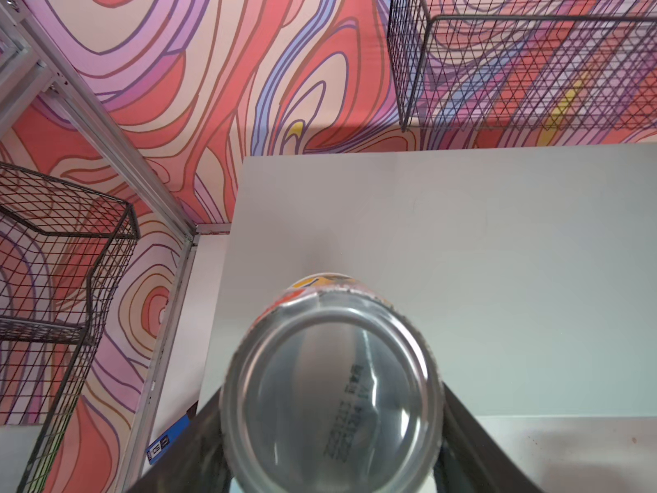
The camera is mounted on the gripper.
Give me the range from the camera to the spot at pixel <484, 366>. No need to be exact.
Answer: approx. 18 centimeters
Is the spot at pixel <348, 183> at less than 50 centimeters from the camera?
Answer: yes
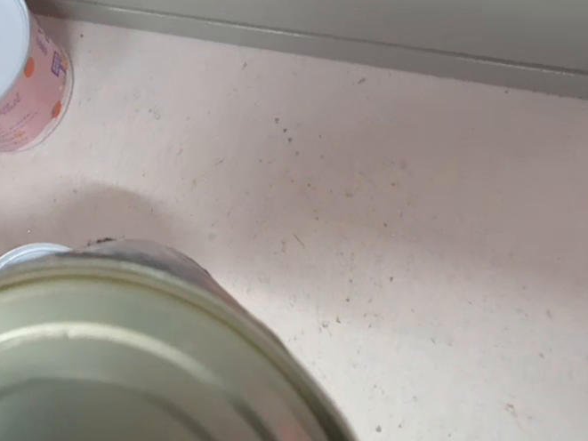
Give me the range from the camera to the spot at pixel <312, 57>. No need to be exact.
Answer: approx. 32 centimeters
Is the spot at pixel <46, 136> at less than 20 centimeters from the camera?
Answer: no
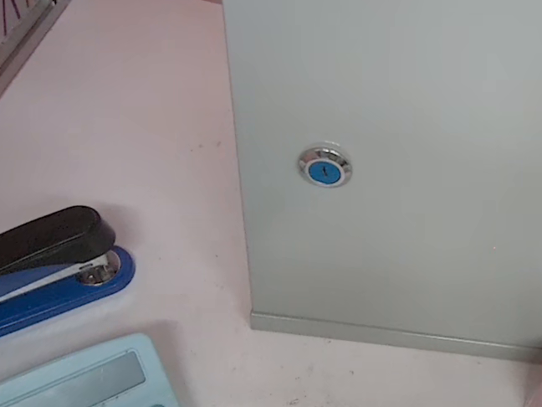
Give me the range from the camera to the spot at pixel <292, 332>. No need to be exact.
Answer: approx. 43 centimeters
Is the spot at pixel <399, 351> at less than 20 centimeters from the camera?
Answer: no
